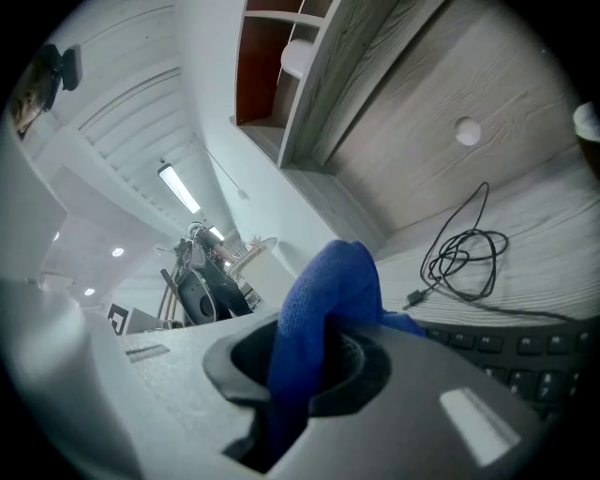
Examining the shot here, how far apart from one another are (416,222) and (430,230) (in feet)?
0.242

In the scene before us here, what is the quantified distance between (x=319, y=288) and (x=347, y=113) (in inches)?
13.72

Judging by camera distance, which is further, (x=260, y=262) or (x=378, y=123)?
(x=260, y=262)

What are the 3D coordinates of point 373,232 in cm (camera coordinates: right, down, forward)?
(20.5, -1.9, 37.4)

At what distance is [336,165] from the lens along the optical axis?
36.8 centimetres

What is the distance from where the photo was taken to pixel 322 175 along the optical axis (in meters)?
0.375

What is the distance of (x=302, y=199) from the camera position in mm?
344

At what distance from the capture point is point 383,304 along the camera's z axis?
0.185m

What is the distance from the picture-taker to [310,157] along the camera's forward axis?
384 mm

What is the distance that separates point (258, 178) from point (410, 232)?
0.964 metres

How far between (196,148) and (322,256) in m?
2.542

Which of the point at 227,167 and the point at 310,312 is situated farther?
the point at 227,167

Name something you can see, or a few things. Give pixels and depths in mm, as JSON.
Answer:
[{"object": "cloth", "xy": [323, 310], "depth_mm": 79}]

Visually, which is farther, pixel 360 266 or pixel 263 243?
pixel 263 243

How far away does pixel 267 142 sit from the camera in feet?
1.151

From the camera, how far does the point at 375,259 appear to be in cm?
32.4

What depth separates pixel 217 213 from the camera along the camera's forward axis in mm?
3304

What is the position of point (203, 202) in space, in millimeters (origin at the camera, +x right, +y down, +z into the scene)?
(-2080, -767, 2621)
